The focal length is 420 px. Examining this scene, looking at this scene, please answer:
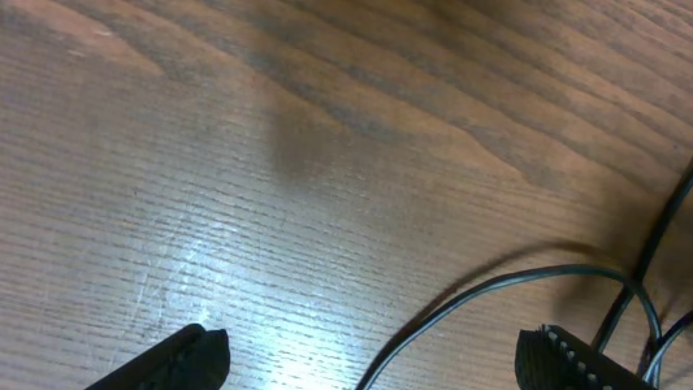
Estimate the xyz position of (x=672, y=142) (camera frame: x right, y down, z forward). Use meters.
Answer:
(0.159, -0.026, 0.194)

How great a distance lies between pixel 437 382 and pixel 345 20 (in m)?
0.176

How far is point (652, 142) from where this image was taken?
193 millimetres

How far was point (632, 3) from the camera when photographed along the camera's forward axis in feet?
0.591

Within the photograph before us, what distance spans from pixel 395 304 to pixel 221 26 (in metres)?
0.142

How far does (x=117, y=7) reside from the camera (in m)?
0.167

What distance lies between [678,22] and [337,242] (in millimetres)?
186

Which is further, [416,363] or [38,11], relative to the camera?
[416,363]

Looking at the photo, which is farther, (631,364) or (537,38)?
(631,364)

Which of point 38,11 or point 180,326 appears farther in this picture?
point 180,326

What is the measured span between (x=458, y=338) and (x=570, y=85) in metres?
0.131

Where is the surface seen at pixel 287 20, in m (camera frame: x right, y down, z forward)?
(-0.023, -0.070, 0.172)

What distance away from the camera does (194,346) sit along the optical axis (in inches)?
3.51

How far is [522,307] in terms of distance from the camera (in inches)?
8.04

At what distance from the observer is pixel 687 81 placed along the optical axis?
189mm

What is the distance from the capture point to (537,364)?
91 mm

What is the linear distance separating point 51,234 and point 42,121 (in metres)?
0.046

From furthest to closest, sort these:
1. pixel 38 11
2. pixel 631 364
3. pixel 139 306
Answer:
pixel 631 364, pixel 139 306, pixel 38 11

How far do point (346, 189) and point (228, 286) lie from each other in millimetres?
68

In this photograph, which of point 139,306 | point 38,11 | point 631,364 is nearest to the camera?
point 38,11

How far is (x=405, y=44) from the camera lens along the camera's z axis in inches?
6.95

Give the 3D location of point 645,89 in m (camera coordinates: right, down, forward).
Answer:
(0.140, -0.050, 0.188)

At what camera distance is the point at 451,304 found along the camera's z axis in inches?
7.87
